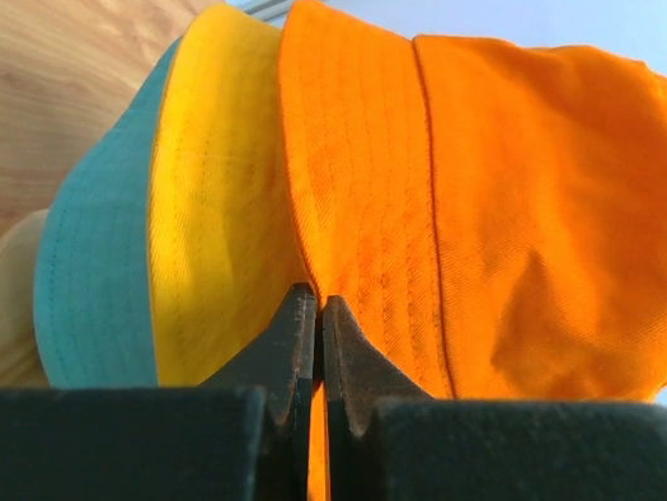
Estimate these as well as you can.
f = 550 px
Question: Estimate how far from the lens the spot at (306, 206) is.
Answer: 14.0 cm

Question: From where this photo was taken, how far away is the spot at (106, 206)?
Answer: 16.6 cm

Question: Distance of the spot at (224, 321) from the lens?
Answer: 14.2 cm

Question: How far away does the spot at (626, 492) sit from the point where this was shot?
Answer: 3.2 cm

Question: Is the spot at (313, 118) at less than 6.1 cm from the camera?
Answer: no

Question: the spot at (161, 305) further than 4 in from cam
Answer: yes

